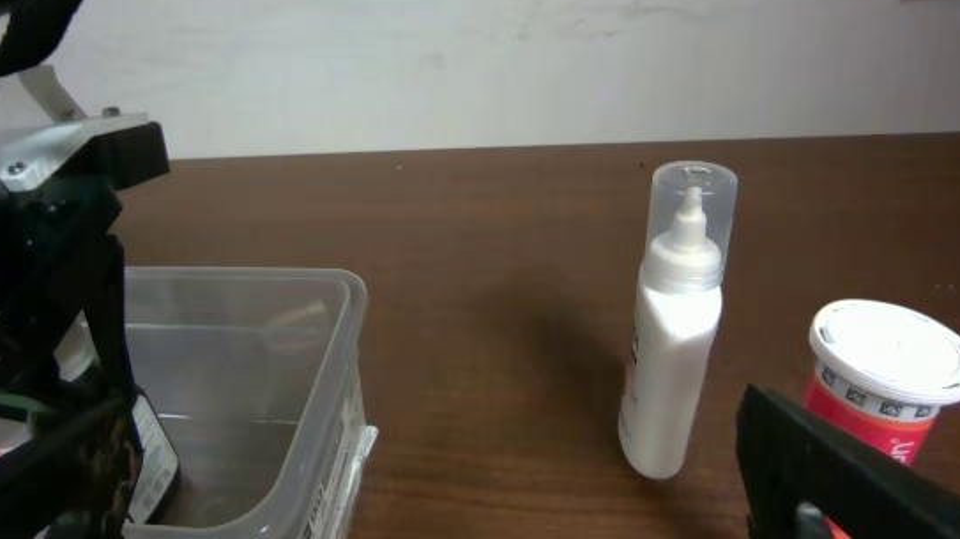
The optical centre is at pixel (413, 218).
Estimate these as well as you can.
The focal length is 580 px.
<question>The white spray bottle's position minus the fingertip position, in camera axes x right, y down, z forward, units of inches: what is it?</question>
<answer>(4.2, 2.7, 6.3)</answer>
